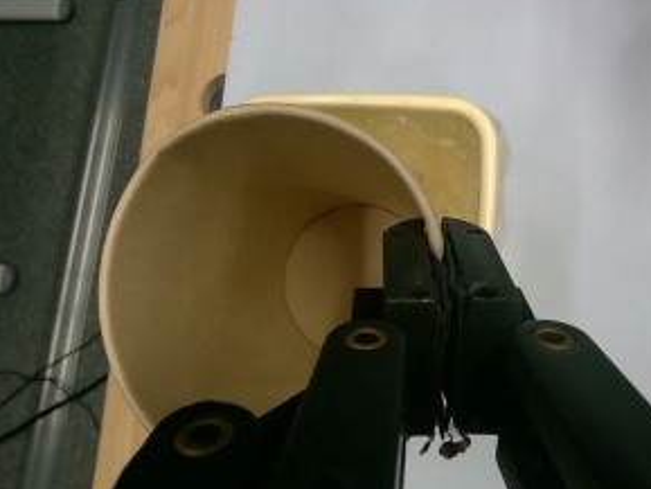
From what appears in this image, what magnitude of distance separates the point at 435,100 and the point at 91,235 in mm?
1367

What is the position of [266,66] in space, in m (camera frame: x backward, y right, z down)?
(-0.468, -0.053, -0.167)

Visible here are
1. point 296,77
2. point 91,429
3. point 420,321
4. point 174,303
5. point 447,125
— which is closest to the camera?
point 420,321

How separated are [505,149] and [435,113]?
0.153m

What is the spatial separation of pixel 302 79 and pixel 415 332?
410 mm

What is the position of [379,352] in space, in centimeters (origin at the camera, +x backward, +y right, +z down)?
(-7.0, 0.8, 1.6)

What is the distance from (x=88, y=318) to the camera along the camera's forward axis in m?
1.387

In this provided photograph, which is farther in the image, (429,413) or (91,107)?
(91,107)

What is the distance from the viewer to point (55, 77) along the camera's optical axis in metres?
1.566

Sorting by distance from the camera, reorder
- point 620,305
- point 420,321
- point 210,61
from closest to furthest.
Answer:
point 420,321
point 620,305
point 210,61

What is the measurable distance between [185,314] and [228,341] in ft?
0.070

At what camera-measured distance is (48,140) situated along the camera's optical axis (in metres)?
1.534

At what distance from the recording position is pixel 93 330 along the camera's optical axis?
54.17 inches

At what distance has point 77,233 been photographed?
4.737 feet

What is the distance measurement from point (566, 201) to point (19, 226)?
157.2cm

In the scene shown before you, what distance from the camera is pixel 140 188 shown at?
11.7 cm

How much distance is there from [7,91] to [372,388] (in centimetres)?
190.0

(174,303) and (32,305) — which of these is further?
(32,305)

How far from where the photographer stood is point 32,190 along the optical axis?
152.4 cm

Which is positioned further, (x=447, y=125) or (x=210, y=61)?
(x=210, y=61)

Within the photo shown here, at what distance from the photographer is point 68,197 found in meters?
1.476

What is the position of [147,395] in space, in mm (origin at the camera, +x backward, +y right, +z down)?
(-114, -39, 34)

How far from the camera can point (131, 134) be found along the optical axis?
1.436 metres
